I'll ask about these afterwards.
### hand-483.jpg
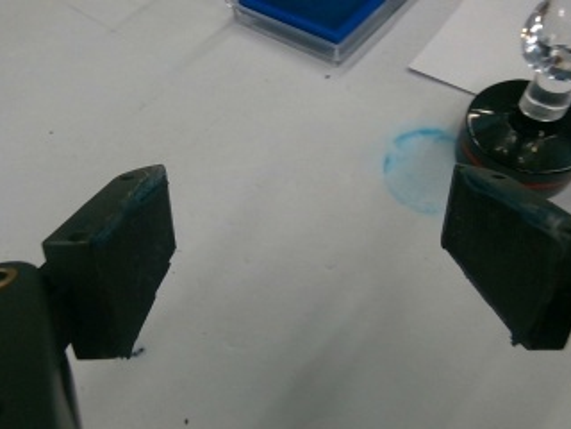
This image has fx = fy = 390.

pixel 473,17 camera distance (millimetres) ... 232
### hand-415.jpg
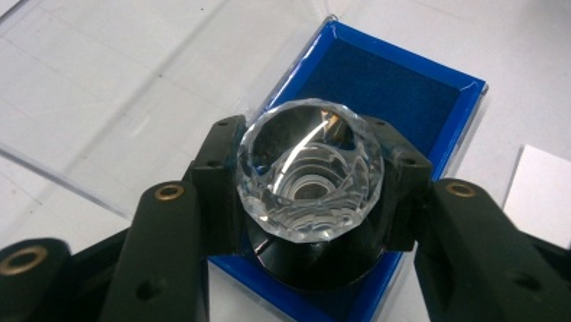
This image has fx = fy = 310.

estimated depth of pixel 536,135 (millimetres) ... 151
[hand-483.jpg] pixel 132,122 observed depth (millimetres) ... 225
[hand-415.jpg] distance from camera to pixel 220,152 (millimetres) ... 88
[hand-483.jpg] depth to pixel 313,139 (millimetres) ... 200
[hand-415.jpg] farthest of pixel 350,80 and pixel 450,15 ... pixel 450,15
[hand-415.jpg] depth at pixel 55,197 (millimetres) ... 155
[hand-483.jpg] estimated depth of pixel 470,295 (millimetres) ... 151
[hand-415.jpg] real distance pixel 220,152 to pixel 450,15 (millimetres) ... 170
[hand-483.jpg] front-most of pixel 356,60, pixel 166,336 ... pixel 166,336
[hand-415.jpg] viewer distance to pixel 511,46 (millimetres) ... 172
